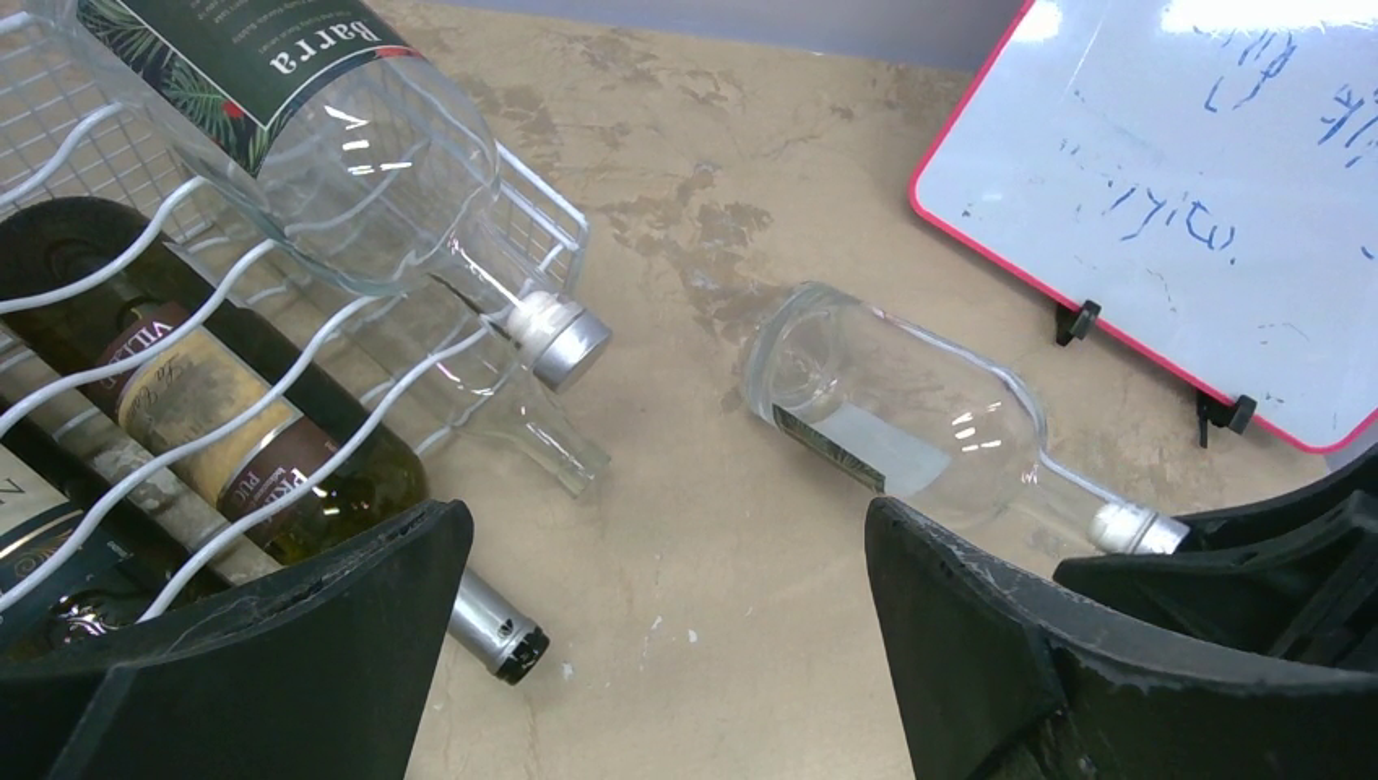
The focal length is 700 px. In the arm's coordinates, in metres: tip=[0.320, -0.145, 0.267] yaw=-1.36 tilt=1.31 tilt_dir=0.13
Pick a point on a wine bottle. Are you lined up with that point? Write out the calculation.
Wine bottle: pixel (184, 394)
Where the gripper would land, going straight down: (547, 640)
Error right in the image ≈ -0.162 m
Error up in the image ≈ 0.084 m
Image right, in the arm's axes = (cos(yaw), sin(yaw)) = (cos(-1.36), sin(-1.36)) = (0.209, -0.978)
Image up, in the arm's axes = (-sin(yaw), cos(yaw)) = (0.978, 0.209)
Move = error right × image right + error up × image up = -0.162 × (0.209, -0.978) + 0.084 × (0.978, 0.209) = (0.048, 0.176) m
New position = tip + move = (0.320, -0.145) + (0.048, 0.176) = (0.368, 0.031) m
Length of the move = √(0.048² + 0.176²) = 0.182 m
Lined up (within 0.02 m)? 0.182 ≥ 0.02, so no
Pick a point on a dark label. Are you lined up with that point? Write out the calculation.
Dark label: pixel (236, 57)
Where the gripper would land, going straight down: (547, 640)
Error right in the image ≈ -0.135 m
Error up in the image ≈ 0.155 m
Image right, in the arm's axes = (cos(yaw), sin(yaw)) = (cos(-1.36), sin(-1.36)) = (0.209, -0.978)
Image up, in the arm's axes = (-sin(yaw), cos(yaw)) = (0.978, 0.209)
Move = error right × image right + error up × image up = -0.135 × (0.209, -0.978) + 0.155 × (0.978, 0.209) = (0.123, 0.164) m
New position = tip + move = (0.320, -0.145) + (0.123, 0.164) = (0.443, 0.019) m
Length of the move = √(0.123² + 0.164²) = 0.205 m
Lined up (within 0.02 m)? 0.205 ≥ 0.02, so no
